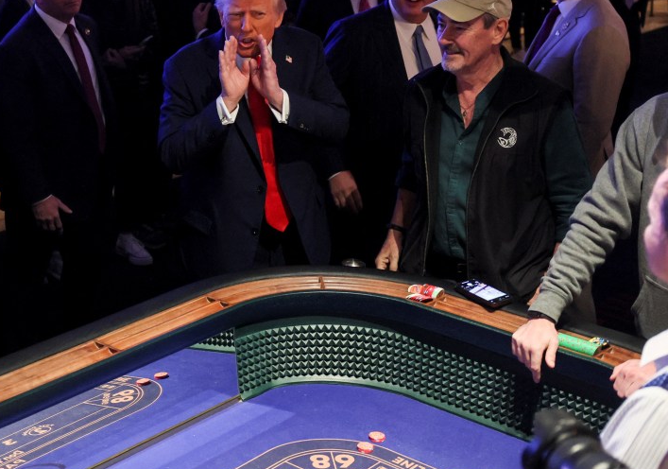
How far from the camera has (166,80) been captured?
10.7 feet

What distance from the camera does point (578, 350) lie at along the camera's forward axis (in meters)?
2.25

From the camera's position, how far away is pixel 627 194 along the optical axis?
2383 mm

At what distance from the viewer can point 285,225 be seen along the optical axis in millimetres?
3264

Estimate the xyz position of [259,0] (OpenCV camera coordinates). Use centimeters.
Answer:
(-23, -72, 315)

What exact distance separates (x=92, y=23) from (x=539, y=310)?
2664mm

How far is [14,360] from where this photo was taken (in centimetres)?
230

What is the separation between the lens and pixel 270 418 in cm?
246

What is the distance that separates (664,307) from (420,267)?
799 millimetres

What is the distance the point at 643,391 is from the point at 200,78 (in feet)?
7.08

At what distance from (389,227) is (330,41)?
3.89 ft

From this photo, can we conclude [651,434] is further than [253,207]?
No

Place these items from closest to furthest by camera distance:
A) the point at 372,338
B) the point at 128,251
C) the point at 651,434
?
the point at 651,434, the point at 372,338, the point at 128,251

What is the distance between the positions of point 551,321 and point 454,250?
670 millimetres

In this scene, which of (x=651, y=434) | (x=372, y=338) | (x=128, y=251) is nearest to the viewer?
(x=651, y=434)

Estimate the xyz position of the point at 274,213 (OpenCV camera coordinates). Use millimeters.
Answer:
(-188, -67, 3247)

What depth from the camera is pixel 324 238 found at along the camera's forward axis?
3318mm

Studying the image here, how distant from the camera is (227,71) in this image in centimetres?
308

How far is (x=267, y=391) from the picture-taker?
259cm

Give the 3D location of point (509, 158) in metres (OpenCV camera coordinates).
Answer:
(0.49, -0.21, 2.86)

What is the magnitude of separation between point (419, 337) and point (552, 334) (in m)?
0.40

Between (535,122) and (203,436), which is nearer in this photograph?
(203,436)

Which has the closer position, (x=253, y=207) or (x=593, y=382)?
(x=593, y=382)
